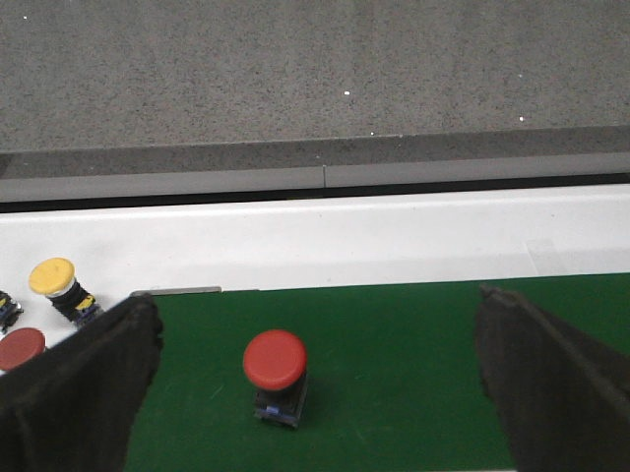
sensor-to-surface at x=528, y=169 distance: 55.8 centimeters
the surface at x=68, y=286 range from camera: 43.0 centimeters
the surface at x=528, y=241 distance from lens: 51.6 centimeters
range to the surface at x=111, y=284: 50.5 centimeters
